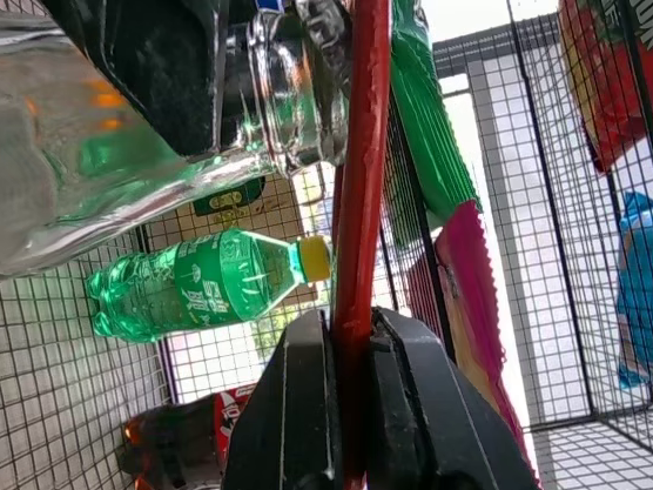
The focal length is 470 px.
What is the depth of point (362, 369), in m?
0.08
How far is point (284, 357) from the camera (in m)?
0.07
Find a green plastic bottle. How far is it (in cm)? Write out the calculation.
Position in the image: (204, 283)
Edges: (200, 238), (218, 326)
Size in pixels = sqrt((218 - 200)^2 + (326 - 238)^2) = 90 px
True size: about 5.7 cm
Distance from the camera = focal length * true size / size in pixels = 470 * 5.7 / 90 = 29.8 cm
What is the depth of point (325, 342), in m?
0.08
